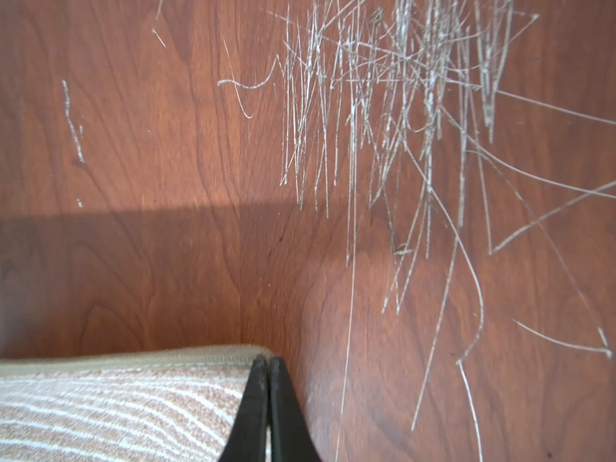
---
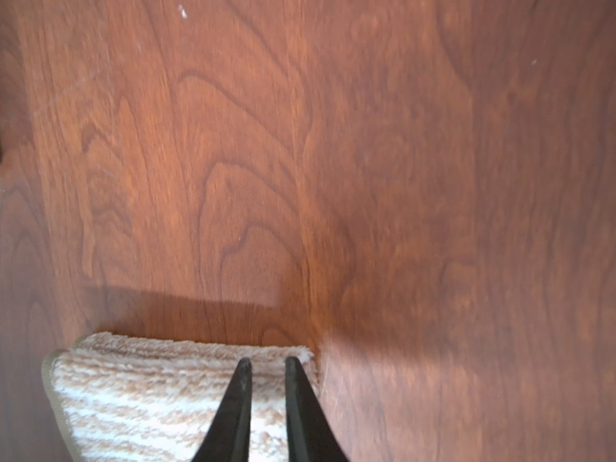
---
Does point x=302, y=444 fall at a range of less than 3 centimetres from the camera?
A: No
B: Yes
A
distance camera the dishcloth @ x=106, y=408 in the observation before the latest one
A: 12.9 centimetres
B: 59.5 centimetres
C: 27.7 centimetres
A
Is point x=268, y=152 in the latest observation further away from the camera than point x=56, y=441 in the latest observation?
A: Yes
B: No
B
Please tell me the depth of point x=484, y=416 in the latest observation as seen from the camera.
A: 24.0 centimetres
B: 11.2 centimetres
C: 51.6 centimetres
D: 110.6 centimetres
B
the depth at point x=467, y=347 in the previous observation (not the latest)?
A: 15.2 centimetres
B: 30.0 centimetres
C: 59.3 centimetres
A
